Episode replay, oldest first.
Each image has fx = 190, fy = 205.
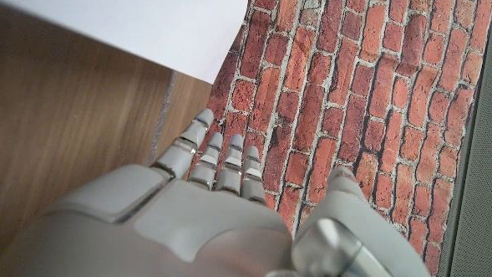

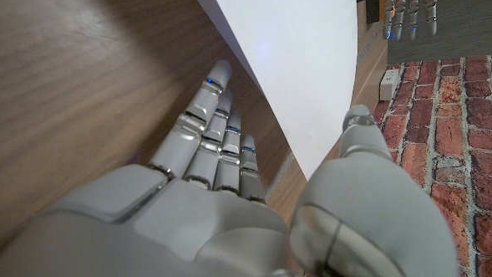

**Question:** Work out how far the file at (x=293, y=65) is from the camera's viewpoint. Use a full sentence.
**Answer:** In camera coordinates, the file at (x=293, y=65) has a depth of 16.2 centimeters.

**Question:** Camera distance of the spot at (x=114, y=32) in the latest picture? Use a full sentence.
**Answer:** Measured from the camera, the spot at (x=114, y=32) in the latest picture is 13.7 centimeters away.

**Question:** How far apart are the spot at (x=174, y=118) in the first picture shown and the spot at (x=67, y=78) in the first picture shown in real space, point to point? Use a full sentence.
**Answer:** The spot at (x=174, y=118) in the first picture shown and the spot at (x=67, y=78) in the first picture shown are 19.4 centimeters apart.

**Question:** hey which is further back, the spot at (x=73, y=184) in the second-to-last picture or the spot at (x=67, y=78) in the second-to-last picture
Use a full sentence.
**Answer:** Ranking the spot at (x=73, y=184) in the second-to-last picture and the spot at (x=67, y=78) in the second-to-last picture by depth, the farther comes out as the spot at (x=73, y=184) in the second-to-last picture.

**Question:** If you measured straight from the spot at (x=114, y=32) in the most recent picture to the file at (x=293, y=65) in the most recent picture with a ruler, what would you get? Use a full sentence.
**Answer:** distance from the spot at (x=114, y=32) in the most recent picture to the file at (x=293, y=65) in the most recent picture is roughly 13.6 centimeters

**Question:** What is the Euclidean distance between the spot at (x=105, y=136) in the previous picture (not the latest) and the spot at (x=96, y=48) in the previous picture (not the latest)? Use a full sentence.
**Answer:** In the real scene, the spot at (x=105, y=136) in the previous picture (not the latest) and the spot at (x=96, y=48) in the previous picture (not the latest) are separated by 6.6 centimeters, point to point.

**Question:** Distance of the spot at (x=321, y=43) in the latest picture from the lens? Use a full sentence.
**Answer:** From where the picture was taken, the spot at (x=321, y=43) in the latest picture is about 18.7 centimeters away.

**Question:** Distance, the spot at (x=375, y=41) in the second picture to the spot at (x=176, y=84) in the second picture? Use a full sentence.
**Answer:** Between the spot at (x=375, y=41) in the second picture and the spot at (x=176, y=84) in the second picture, the distance is 74.2 centimeters.

